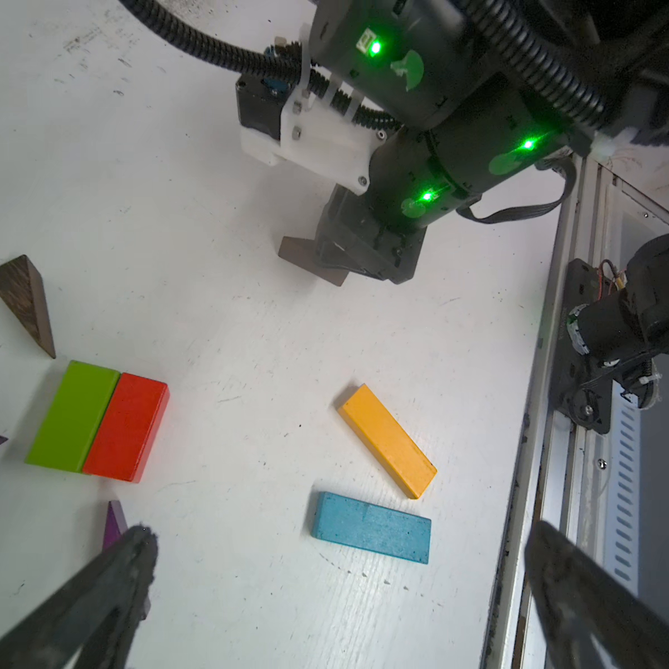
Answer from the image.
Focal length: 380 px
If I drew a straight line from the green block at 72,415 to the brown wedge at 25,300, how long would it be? Approximately 0.083 meters.
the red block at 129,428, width My estimate is 0.033 meters.
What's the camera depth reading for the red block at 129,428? Estimated at 0.236 meters.
